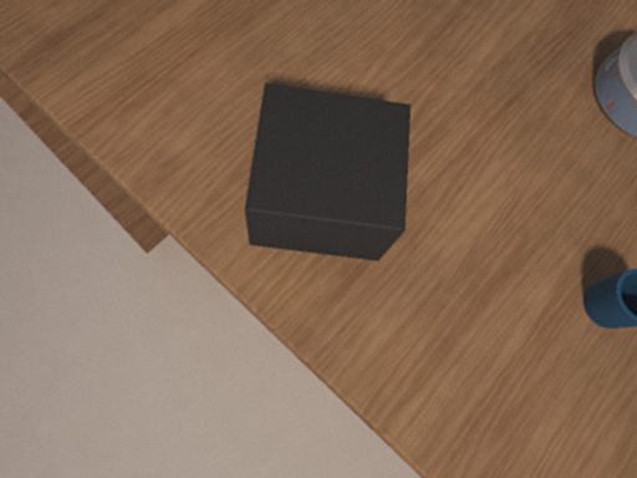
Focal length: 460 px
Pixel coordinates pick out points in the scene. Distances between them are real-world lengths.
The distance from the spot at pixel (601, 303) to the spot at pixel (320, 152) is 208 mm.
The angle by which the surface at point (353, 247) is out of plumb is 0°.
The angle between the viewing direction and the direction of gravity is 18°.
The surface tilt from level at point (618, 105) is 90°.
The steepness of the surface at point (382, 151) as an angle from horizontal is 0°.
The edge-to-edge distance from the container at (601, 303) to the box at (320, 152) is 144 mm.
